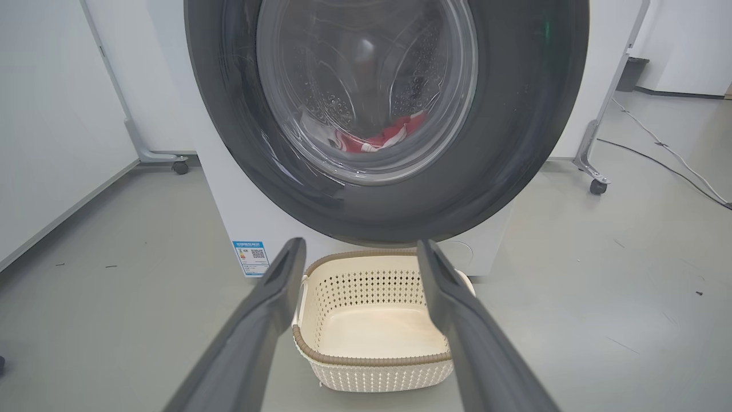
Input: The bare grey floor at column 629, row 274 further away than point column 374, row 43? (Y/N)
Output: Y.
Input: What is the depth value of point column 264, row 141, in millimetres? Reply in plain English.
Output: The distance between the lens and point column 264, row 141 is 410 mm.
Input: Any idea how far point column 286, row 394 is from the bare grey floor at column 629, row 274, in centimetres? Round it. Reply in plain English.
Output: Measured in 3D, the distance from point column 286, row 394 to the bare grey floor at column 629, row 274 is 80 cm.
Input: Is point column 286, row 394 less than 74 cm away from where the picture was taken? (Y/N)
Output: Y.
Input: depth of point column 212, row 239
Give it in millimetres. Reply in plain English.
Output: Point column 212, row 239 lies at roughly 776 mm from the camera.
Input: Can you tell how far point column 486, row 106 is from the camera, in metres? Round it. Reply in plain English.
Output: From where the picture was taken, point column 486, row 106 is about 0.37 m away.
